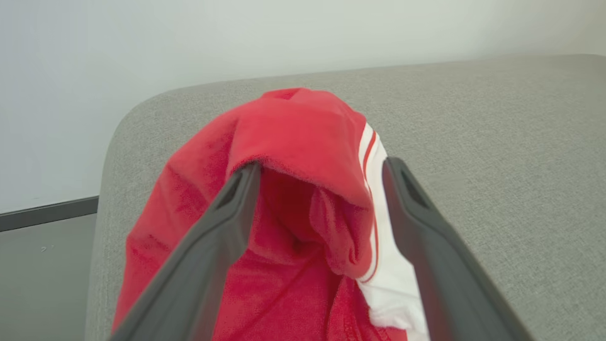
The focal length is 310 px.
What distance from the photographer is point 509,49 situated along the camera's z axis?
615 millimetres

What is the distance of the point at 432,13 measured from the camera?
49.7 centimetres

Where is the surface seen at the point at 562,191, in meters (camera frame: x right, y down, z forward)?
(0.239, 0.019, 0.283)

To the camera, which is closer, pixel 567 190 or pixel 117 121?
pixel 567 190

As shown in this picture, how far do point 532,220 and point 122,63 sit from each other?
51.7 centimetres

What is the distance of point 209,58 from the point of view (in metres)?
0.47

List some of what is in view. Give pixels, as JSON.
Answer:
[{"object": "clothing", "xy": [291, 259]}]

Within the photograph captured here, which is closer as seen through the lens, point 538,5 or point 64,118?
point 64,118

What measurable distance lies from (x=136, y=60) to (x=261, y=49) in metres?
0.18

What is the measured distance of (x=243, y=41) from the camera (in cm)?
45.6

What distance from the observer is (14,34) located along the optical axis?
36.9 centimetres

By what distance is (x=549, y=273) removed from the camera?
0.753ft

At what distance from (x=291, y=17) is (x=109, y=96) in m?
0.30

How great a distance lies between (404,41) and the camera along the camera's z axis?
529mm

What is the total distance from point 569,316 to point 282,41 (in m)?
0.45

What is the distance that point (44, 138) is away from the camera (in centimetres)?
49.5

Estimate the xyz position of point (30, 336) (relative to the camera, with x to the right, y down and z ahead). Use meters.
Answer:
(-0.384, 0.235, 0.438)

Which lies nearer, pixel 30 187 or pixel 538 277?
pixel 538 277
